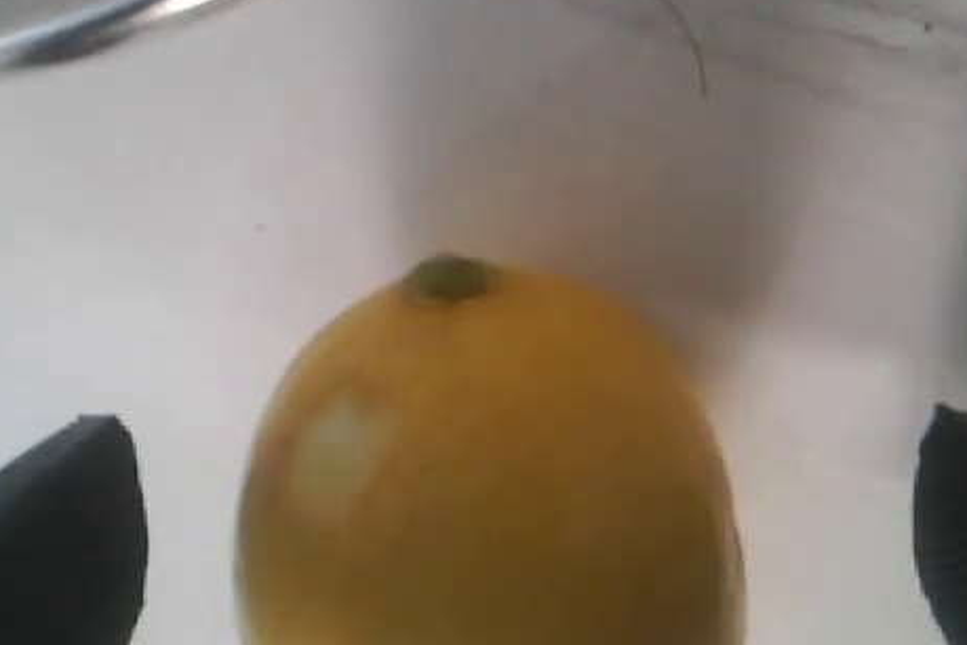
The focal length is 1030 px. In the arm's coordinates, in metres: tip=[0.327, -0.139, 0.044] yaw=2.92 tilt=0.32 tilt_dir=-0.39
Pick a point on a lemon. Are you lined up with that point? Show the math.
Lemon: pixel (489, 546)
Spot straight below the gripper: (531, 487)
Error right in the image ≈ 0.003 m
Error up in the image ≈ 0.008 m, ignoring height (the point only appears below the landing spot because of the viewpoint)
Image right, in the arm's axes = (cos(yaw), sin(yaw)) = (cos(2.92), sin(2.92)) = (-0.976, 0.220)
Image up, in the arm's axes = (-sin(yaw), cos(yaw)) = (-0.220, -0.976)
Move = error right * image right + error up * image up = 0.003 * (-0.976, 0.220) + 0.008 * (-0.220, -0.976) = (-0.005, -0.007) m
New position = tip + move = (0.327, -0.139) + (-0.005, -0.007) = (0.322, -0.146) m
Length of the move = sqrt((-0.005)^2 + (-0.007)^2) = 0.009 m
Lined up (within 0.02 m)? 0.009 < 0.02, so yes
